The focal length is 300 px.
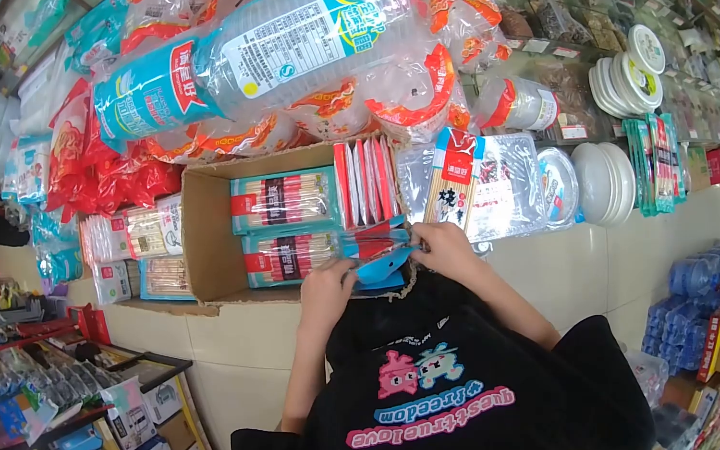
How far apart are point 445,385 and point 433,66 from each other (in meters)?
0.359

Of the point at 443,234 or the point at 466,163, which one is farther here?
the point at 466,163

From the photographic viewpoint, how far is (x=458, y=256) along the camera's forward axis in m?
0.367

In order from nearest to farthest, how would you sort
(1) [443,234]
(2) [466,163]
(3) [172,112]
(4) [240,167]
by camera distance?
1. (3) [172,112]
2. (1) [443,234]
3. (2) [466,163]
4. (4) [240,167]

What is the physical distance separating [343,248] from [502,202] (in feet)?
1.006

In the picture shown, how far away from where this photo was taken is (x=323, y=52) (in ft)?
0.772

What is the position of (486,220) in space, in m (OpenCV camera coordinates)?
(0.229, -0.004, 0.499)

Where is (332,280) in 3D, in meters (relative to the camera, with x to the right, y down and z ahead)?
(-0.037, 0.075, 0.393)

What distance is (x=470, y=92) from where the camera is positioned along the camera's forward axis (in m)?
0.640

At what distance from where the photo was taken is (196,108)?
0.273m

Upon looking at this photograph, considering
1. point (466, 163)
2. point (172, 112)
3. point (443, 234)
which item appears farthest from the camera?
point (466, 163)

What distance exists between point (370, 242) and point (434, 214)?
0.434 feet

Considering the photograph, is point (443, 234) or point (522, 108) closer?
point (443, 234)

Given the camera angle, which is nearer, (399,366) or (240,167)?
(399,366)

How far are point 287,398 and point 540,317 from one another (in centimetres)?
37.2

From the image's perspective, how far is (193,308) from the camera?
546mm

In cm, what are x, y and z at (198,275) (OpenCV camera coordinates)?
(-30.3, 10.2, 49.2)

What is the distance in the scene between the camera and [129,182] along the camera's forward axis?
0.467m

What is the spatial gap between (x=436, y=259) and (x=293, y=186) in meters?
0.362

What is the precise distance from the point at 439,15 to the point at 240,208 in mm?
547

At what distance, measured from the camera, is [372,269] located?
0.401 meters

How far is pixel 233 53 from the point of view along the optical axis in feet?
0.708

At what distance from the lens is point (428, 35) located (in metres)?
0.380
